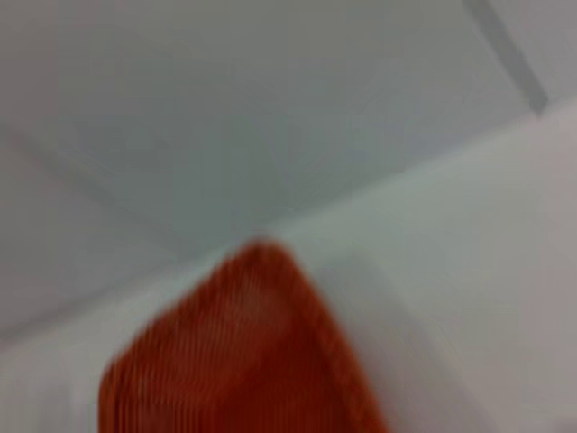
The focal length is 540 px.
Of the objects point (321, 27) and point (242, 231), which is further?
point (242, 231)

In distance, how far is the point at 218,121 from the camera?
460 mm

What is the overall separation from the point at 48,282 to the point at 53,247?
0.065 m

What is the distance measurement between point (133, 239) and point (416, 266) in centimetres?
29.7

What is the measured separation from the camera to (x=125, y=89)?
429 mm

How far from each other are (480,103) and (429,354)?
21.6 centimetres

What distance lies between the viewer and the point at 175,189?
52.1 cm

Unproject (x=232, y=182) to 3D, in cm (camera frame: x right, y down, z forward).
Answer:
(-5.9, -3.3, 51.8)

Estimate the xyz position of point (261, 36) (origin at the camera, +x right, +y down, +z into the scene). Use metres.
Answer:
(-0.025, -0.133, 0.403)

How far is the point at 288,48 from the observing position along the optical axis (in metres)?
0.412

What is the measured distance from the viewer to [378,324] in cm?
44.2

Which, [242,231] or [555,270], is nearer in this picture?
[555,270]

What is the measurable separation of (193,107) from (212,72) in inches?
1.50

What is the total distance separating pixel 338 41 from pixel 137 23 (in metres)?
0.145

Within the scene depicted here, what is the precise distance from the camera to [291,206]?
21.61 inches

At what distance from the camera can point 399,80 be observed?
0.441m

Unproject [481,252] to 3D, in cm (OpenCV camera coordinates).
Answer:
(14.6, 2.7, 42.8)

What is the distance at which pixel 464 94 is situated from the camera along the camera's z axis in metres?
0.457

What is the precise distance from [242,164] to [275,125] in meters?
0.054

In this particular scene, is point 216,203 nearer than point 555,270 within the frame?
No

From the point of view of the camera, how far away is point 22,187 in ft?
1.641
